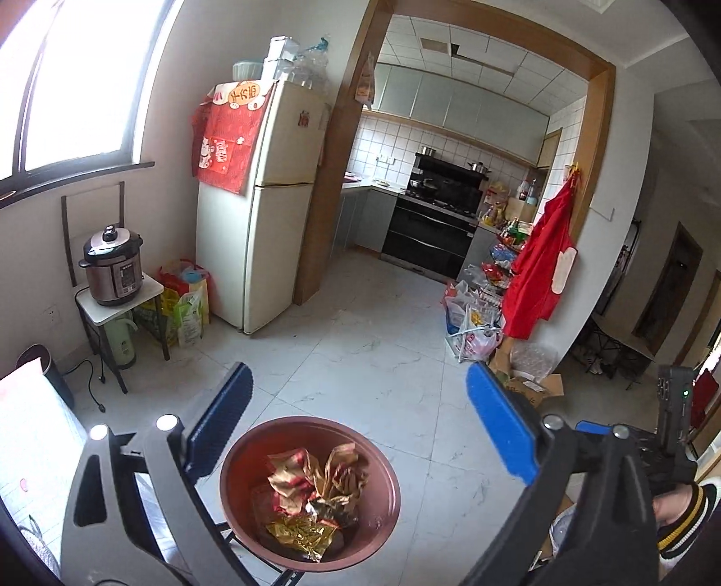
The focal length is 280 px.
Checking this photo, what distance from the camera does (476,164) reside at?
2800 mm

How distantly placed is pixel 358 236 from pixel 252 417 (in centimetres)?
244.5

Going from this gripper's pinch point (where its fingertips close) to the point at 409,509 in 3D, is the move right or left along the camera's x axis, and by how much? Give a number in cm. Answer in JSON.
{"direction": "right", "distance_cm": 19.3}

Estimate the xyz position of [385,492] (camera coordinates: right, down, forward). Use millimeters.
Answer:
(37, 302, 331)

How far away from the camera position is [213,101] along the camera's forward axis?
1035 mm

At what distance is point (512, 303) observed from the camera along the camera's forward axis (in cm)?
151.4

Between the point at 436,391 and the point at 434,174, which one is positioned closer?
the point at 436,391

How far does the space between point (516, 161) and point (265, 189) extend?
9.513ft

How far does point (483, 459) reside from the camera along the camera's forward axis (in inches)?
43.60

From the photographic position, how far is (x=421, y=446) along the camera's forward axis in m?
1.141

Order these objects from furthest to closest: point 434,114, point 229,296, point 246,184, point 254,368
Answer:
point 434,114 > point 229,296 > point 254,368 > point 246,184

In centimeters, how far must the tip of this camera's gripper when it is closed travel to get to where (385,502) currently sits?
33.5

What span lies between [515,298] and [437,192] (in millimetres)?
1932

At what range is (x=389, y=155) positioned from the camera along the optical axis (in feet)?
10.461

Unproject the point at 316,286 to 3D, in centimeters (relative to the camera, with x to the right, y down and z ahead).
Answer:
(-34.2, -2.3, 209.9)

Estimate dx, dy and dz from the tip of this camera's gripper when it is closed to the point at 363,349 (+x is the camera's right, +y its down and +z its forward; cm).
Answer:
(1.5, 33.8, 157.5)

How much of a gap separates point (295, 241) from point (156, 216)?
86.0 cm

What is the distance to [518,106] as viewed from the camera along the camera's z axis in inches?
86.63

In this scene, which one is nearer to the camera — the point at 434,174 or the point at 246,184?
the point at 246,184

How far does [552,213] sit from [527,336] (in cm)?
75.2

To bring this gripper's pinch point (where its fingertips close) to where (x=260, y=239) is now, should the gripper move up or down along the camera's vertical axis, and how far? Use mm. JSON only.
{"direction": "up", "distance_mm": 279}

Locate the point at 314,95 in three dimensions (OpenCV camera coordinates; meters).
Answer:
(-0.231, -0.957, 1.115)

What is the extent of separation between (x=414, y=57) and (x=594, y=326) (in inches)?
138.34

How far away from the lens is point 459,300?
2223mm

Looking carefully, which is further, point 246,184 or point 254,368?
point 254,368

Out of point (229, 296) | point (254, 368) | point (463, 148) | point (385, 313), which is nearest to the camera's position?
point (254, 368)

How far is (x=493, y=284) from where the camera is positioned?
2.296 meters
